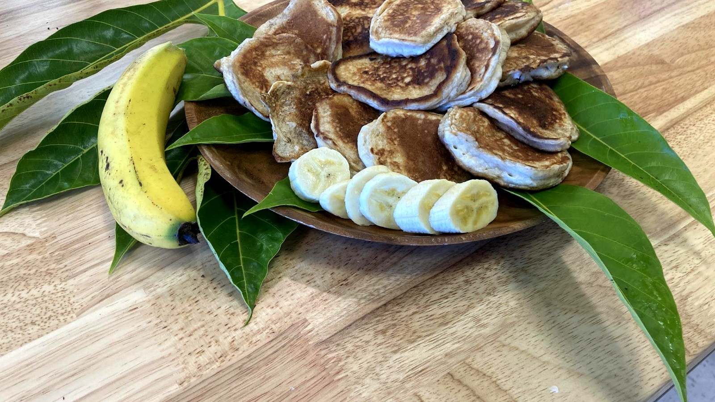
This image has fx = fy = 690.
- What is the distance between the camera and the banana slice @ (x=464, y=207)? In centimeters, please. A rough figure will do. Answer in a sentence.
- From where the picture was taken, the banana slice @ (x=464, y=207) is about 42 centimeters away.
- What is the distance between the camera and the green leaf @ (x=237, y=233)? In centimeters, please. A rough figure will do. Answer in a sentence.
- From where the picture was taken, the green leaf @ (x=237, y=233) is about 45 centimeters away.
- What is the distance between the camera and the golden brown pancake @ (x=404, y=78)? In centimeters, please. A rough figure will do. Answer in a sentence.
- From where the picture was taken, the golden brown pancake @ (x=404, y=78) is about 49 centimeters away.
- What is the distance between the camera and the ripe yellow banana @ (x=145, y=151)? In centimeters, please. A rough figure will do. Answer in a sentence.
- From where the picture was taken, the ripe yellow banana @ (x=145, y=151) is about 47 centimeters away.
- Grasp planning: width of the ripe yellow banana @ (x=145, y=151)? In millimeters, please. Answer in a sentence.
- The width across the ripe yellow banana @ (x=145, y=151) works out to 42 millimeters.
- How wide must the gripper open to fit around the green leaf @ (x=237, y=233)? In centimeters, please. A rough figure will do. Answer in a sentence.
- The true width of the green leaf @ (x=237, y=233) is 5 centimeters.
